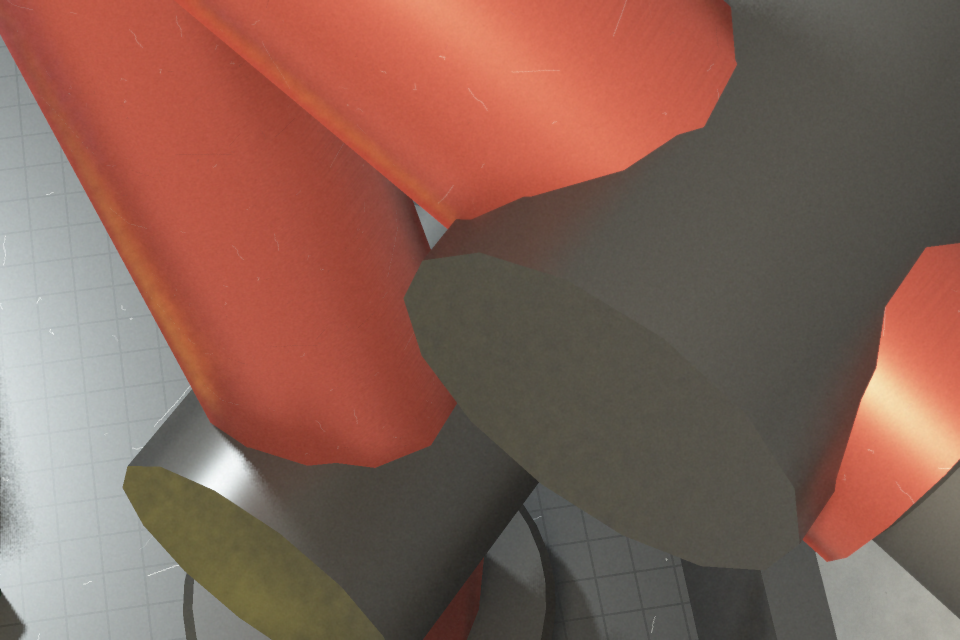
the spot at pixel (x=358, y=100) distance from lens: 50.2 centimeters
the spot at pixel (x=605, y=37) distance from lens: 49.5 centimeters
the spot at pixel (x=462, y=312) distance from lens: 52.7 centimeters
